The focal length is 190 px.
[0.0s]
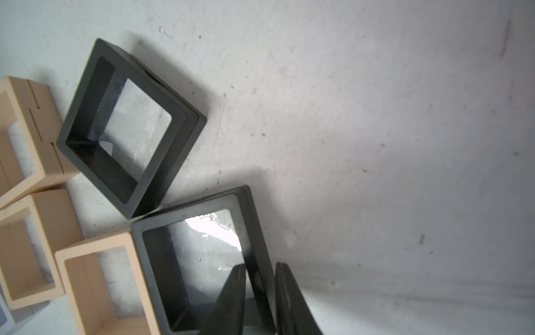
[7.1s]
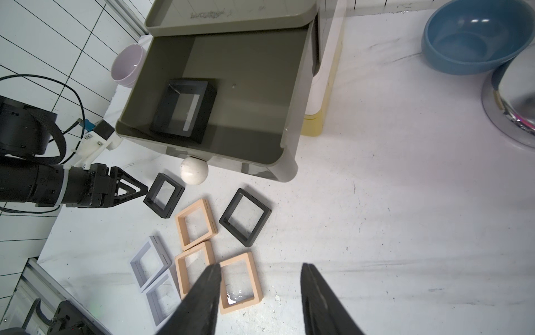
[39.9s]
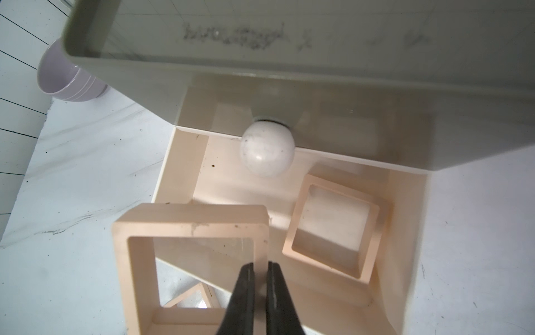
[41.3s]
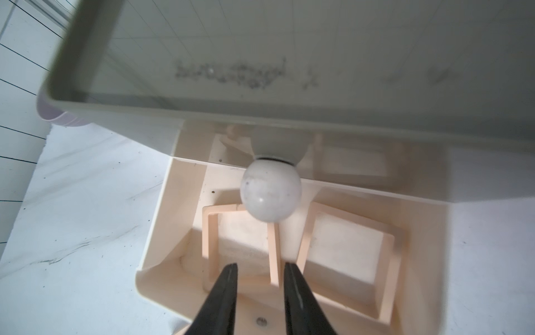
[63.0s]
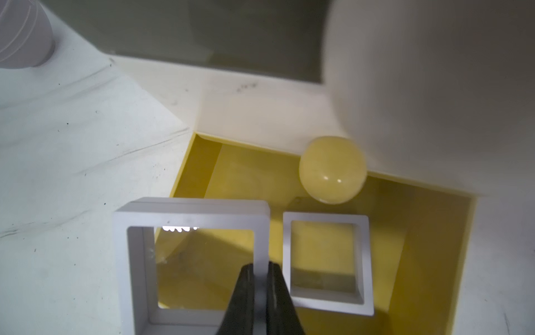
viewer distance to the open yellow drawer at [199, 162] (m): 0.169
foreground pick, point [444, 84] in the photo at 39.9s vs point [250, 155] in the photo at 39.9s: point [444, 84] in the photo at 39.9s
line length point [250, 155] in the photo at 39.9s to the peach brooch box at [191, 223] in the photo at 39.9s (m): 0.038
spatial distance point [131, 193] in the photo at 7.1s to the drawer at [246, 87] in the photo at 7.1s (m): 0.281
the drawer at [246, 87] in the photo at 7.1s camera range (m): 0.226
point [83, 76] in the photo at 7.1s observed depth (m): 0.544
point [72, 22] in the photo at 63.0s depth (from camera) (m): 0.057
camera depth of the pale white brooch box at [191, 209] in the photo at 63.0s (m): 0.084
